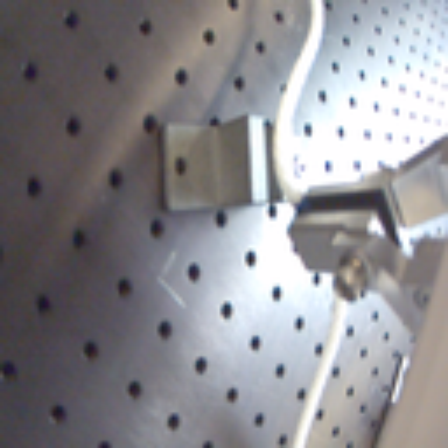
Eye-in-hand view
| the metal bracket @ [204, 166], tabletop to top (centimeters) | 2.9 |
